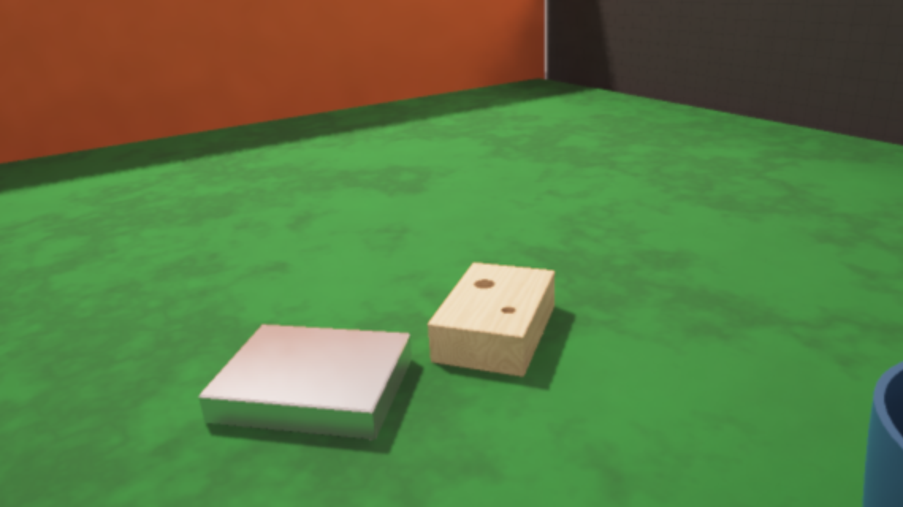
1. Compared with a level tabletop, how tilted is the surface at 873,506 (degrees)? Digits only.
84
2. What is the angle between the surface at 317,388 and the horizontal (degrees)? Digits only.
0
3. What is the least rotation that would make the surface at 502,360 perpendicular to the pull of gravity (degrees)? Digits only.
90
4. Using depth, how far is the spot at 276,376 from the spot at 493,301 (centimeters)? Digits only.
11.2
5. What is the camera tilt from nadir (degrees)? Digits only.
66
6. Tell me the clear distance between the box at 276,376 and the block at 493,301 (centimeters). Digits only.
1.0
